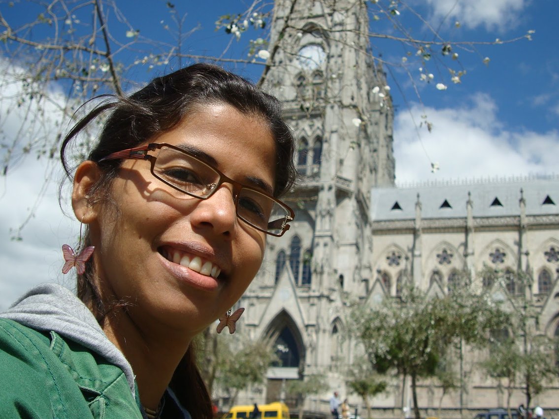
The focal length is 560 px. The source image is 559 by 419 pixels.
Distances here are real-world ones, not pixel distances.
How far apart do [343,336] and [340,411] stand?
4.45m

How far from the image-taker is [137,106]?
1.52m

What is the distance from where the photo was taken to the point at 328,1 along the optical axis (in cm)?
688

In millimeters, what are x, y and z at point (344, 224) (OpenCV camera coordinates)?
(4569, 1046, 39306)

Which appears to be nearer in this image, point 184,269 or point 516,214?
point 184,269

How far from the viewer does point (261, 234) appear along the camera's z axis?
62.3 inches

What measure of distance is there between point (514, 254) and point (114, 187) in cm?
4579

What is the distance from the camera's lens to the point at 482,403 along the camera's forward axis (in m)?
34.8

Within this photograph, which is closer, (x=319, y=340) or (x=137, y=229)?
(x=137, y=229)

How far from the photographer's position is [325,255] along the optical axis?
1428 inches

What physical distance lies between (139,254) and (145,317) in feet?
0.49

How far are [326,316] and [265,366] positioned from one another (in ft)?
20.7

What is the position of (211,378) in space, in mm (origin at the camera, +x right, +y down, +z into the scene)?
(-1259, 3129, 10284)

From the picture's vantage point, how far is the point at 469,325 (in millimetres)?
17469

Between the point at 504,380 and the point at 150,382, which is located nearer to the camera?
the point at 150,382

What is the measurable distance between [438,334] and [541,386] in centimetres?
1723

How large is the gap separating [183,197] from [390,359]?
17.3 meters

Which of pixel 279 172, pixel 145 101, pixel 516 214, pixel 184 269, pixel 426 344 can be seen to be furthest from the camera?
pixel 516 214

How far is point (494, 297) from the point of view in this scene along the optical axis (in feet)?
117

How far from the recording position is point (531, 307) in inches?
1403

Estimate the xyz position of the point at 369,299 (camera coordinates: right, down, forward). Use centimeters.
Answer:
(597, 593, 3671)

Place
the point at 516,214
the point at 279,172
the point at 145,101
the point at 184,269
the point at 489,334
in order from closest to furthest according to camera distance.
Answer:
1. the point at 184,269
2. the point at 145,101
3. the point at 279,172
4. the point at 489,334
5. the point at 516,214

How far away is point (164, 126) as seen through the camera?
1.48 metres
